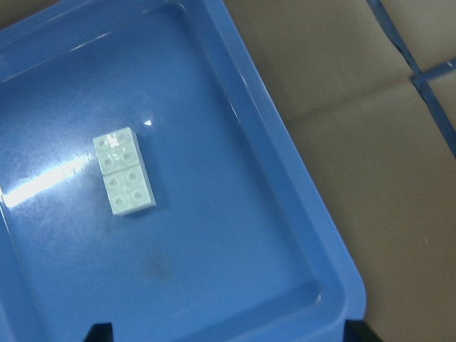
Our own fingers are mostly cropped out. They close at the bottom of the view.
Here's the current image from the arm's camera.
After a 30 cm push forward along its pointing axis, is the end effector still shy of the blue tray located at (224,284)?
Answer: no
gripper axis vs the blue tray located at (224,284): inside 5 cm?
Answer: yes
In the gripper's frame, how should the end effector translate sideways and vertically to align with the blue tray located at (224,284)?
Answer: 0.9 cm to the right / 2.9 cm down
